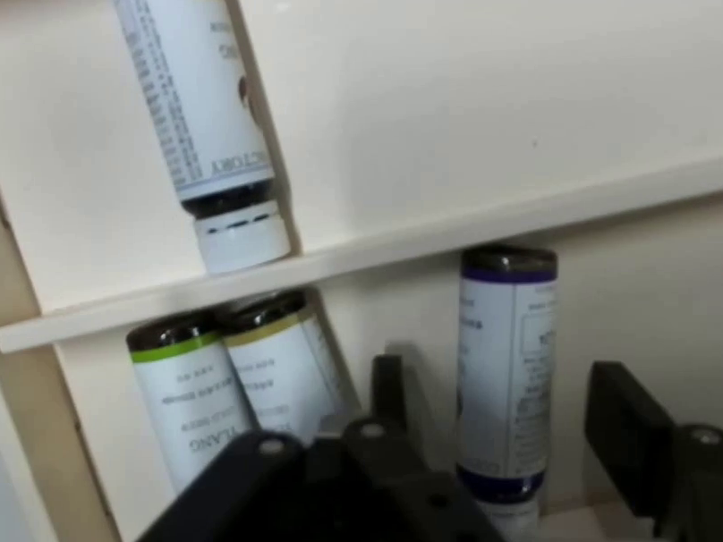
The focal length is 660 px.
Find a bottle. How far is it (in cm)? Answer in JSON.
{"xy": [506, 376], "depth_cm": 16.4}
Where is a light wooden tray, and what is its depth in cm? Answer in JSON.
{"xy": [431, 234], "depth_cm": 15.4}
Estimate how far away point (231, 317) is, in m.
0.165
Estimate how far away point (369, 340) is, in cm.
18.3
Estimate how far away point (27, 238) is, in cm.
17.8
